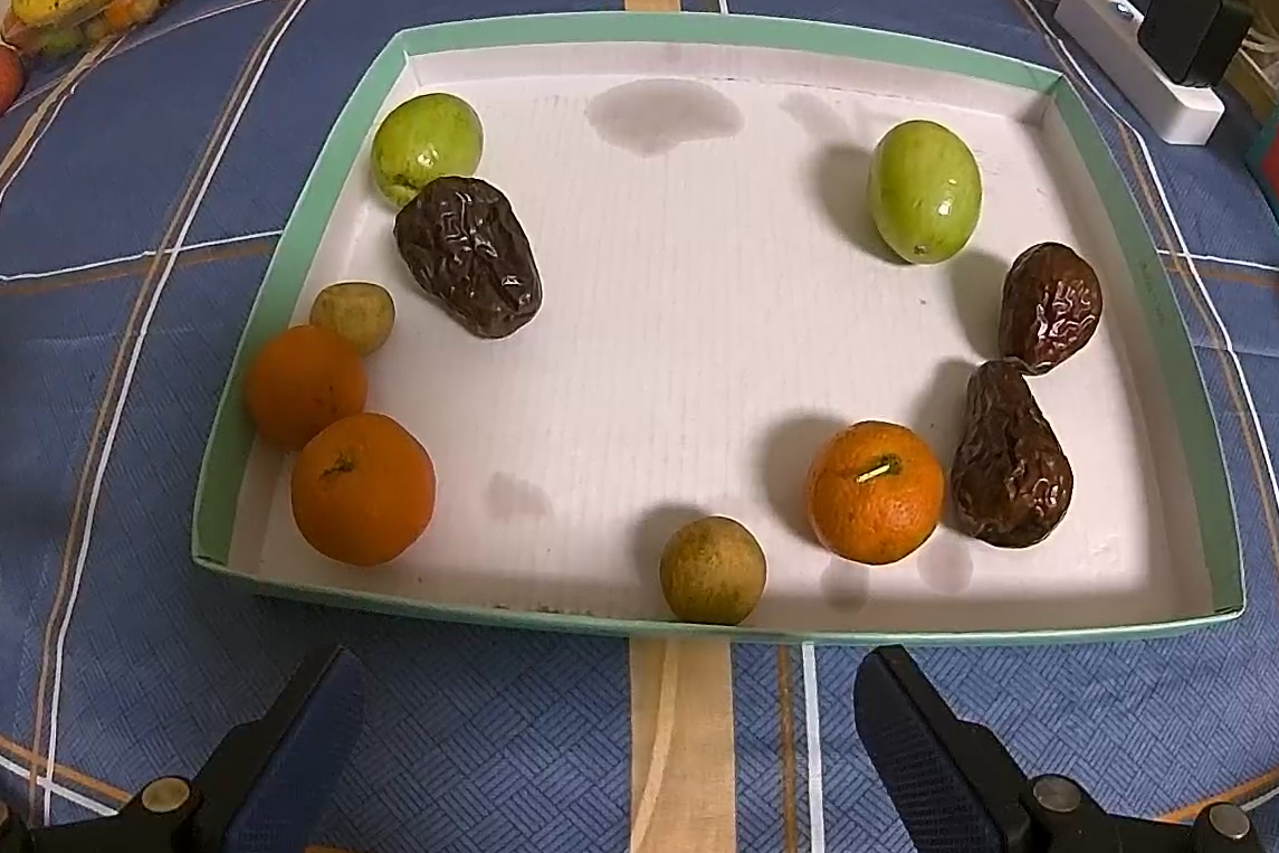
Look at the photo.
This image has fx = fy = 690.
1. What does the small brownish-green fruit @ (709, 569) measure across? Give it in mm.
25 mm
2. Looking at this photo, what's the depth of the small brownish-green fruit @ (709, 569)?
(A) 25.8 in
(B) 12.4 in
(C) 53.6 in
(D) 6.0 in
D
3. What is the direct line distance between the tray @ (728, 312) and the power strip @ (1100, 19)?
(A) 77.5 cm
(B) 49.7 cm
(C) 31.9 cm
C
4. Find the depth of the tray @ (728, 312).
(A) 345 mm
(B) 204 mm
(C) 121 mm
B
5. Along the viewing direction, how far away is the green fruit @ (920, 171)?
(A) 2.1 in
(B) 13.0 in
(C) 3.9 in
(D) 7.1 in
D
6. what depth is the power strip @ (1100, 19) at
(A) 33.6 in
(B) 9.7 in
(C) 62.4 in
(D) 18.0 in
B
